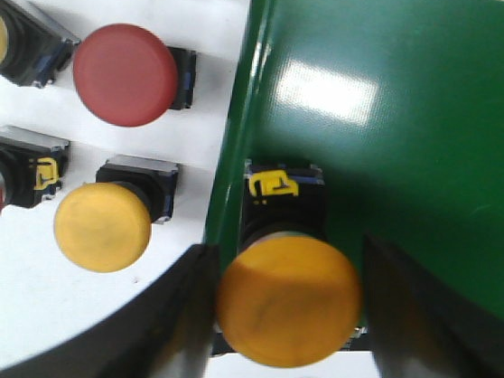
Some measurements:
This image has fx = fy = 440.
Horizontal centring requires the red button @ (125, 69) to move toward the right.
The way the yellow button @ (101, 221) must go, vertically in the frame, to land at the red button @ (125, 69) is up.
